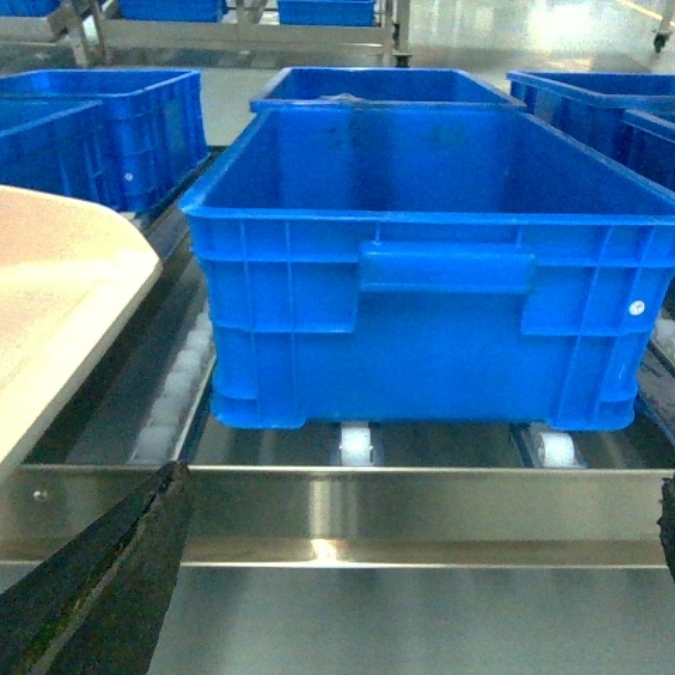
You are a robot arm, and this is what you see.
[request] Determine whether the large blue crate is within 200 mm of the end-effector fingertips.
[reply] no
